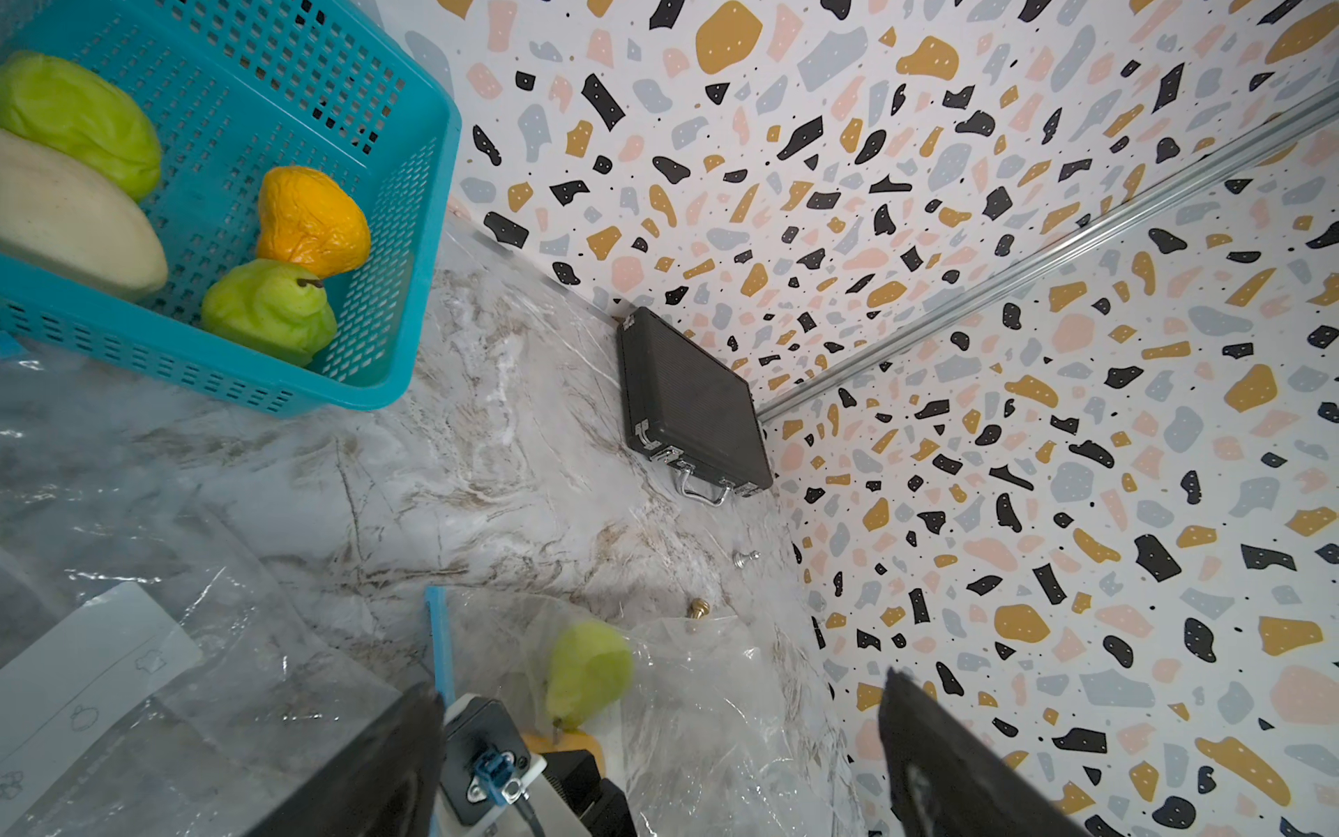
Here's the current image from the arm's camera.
the green pear at [586, 670] grasp width - 68 millimeters.
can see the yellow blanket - No.
